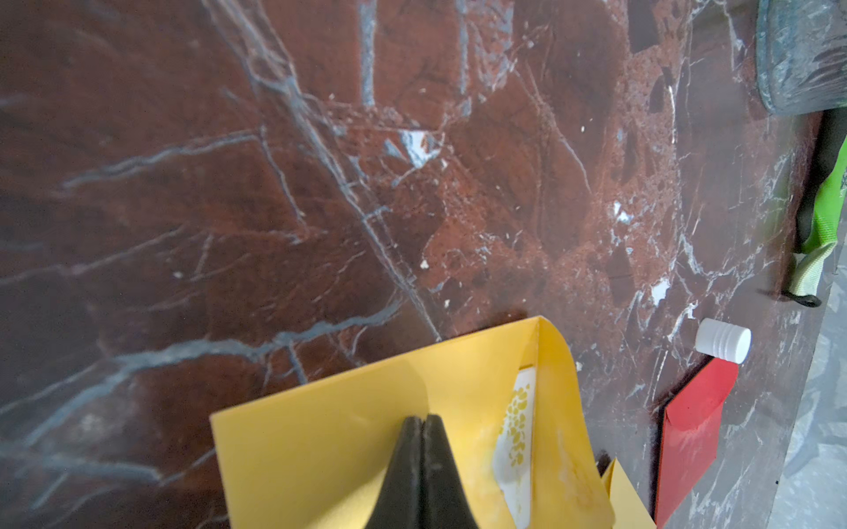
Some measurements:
Query: For alignment with the yellow envelope at (344,435), would you move the gripper left or right?
(1) right
(2) left
Result: (2) left
Query: what depth is the yellow envelope at (344,435) at
(1) 2 inches
(2) 3 inches
Result: (2) 3 inches
